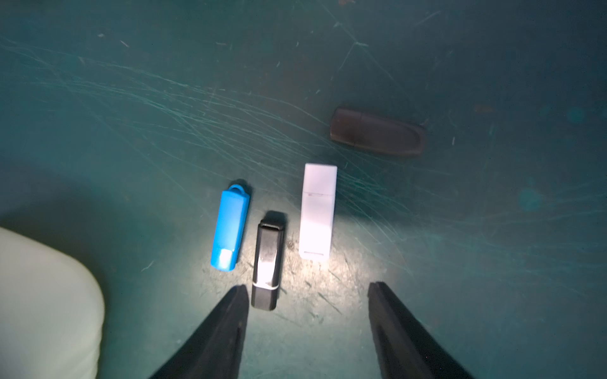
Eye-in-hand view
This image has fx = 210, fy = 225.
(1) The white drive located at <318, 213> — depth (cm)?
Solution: Close to 13.4 centimetres.
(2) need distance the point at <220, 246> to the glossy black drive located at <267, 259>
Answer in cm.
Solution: Looks like 3.2 centimetres.
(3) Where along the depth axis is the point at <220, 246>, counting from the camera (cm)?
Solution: Maybe 14.0 centimetres.
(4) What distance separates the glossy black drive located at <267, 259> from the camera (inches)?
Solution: It's roughly 5.4 inches from the lens.
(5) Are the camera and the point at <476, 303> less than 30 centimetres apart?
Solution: yes
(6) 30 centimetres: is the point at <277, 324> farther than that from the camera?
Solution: no
